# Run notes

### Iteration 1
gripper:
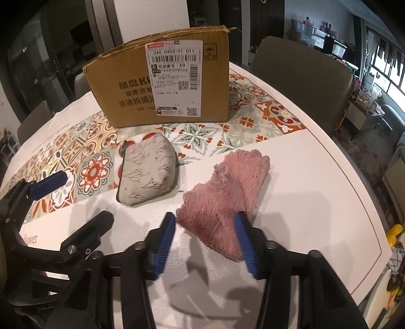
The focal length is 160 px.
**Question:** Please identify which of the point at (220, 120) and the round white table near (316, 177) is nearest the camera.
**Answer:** The round white table near (316, 177) is closer to the camera.

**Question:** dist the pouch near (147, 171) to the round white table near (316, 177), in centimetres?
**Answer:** Looks like 22.7 cm.

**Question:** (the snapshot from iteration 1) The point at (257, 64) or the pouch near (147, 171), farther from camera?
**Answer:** The point at (257, 64) is deeper.


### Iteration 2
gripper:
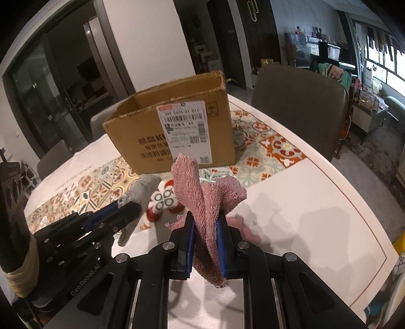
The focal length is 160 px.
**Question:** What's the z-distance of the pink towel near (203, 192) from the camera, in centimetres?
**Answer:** Roughly 10.8 cm from the viewpoint.

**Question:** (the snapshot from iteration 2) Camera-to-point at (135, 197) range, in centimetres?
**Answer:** Roughly 15.1 cm.


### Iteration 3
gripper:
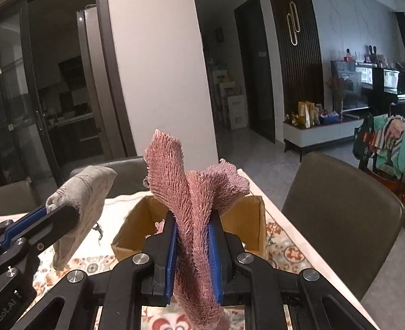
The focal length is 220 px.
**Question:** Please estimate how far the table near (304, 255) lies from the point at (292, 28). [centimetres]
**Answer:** Roughly 260.6 cm.

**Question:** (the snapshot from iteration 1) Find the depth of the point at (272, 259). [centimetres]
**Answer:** Estimated at 6.2 cm.

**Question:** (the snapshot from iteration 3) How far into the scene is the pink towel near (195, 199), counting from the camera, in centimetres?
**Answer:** About 10.8 cm.

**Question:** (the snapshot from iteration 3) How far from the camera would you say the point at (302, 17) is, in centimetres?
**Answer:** Depth: 204.1 cm.

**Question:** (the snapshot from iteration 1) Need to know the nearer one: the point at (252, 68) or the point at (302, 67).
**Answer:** It's the point at (302, 67).

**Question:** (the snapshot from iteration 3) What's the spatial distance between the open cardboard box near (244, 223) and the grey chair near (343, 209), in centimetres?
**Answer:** It's about 25.1 cm.

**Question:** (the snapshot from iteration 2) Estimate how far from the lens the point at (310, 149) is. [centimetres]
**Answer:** About 27.0 cm.

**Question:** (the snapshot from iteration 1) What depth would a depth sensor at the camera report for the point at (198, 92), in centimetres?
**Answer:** About 20.3 cm.

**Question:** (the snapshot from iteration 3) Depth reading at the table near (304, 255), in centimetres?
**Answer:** Estimated at 40.0 cm.

